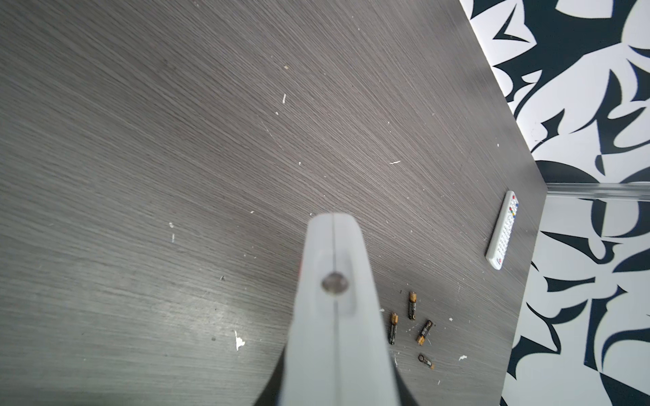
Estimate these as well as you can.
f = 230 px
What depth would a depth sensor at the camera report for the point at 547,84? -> approx. 52.5 centimetres
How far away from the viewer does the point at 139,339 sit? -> approx. 19.2 centimetres
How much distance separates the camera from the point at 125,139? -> approx. 18.1 centimetres
